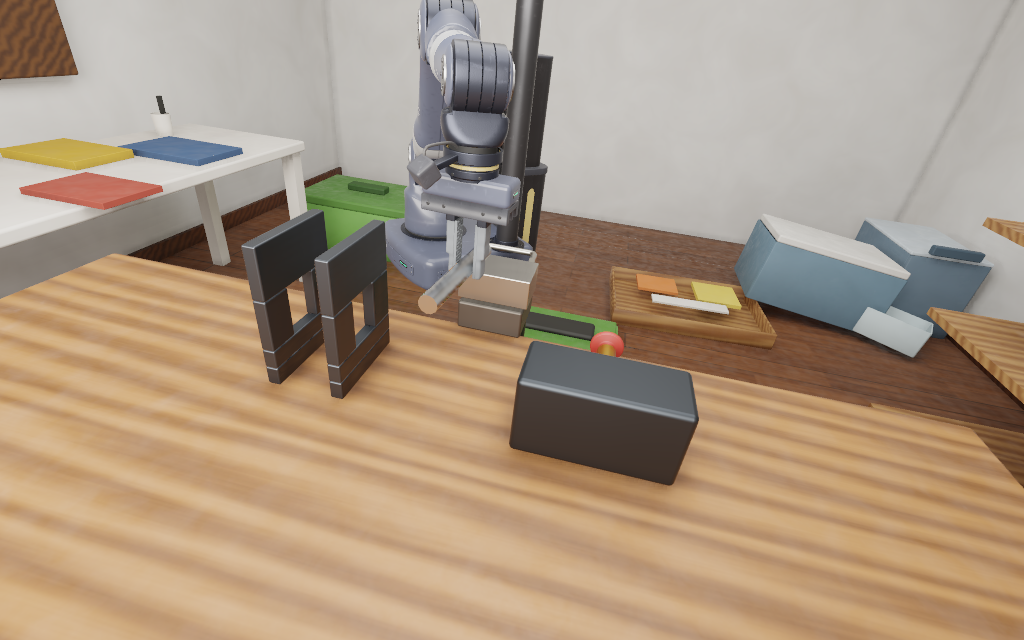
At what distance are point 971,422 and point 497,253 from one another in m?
2.329

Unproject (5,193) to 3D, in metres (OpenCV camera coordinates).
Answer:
(-1.451, -0.362, 1.377)

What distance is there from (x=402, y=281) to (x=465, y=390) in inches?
80.67

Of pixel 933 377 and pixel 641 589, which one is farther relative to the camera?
pixel 933 377

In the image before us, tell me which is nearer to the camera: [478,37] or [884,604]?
[884,604]

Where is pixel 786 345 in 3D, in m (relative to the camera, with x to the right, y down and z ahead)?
(1.430, 0.133, 2.504)

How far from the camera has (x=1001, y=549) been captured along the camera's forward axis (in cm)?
58.7

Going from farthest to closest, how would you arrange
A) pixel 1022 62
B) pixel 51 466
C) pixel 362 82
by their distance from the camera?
pixel 362 82 > pixel 1022 62 > pixel 51 466

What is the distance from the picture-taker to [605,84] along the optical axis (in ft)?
11.326

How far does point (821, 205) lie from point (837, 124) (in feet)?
1.831

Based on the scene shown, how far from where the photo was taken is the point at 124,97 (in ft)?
7.507

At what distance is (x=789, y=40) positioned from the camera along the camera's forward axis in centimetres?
310.1

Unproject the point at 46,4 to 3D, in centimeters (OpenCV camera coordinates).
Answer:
(-180.1, -122.0, 185.9)

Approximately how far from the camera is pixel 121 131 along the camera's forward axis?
2.306m

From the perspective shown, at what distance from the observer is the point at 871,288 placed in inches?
98.73

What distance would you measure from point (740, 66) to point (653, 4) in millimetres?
712

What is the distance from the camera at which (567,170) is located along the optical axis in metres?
3.804

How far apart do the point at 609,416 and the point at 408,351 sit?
1.249ft

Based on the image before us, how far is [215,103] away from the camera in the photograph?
2.806 meters

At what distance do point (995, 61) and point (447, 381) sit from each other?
13.010 feet

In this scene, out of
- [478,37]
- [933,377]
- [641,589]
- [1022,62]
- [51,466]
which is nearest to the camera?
[641,589]

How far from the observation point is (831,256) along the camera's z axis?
249.4 cm
